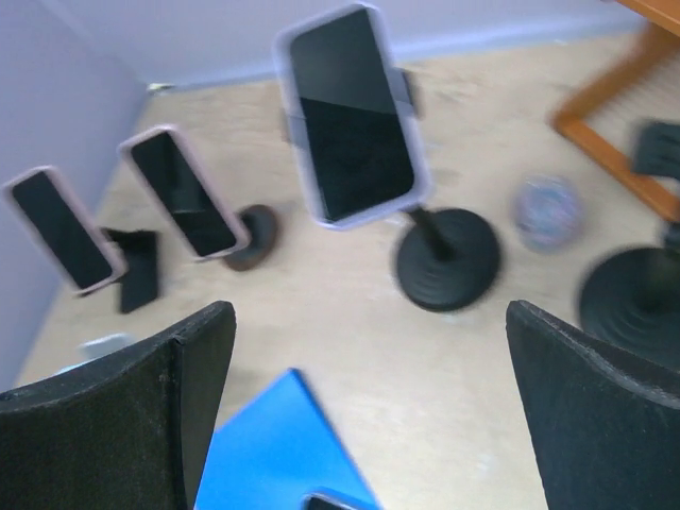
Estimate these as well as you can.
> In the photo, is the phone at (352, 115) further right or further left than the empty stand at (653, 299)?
left
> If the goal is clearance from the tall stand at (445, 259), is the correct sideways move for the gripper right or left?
left
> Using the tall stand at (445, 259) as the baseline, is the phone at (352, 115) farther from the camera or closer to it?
closer
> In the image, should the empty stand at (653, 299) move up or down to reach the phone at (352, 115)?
up
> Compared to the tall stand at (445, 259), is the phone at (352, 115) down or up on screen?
up
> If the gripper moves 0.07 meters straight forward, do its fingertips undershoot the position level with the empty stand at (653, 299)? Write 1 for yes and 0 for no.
1
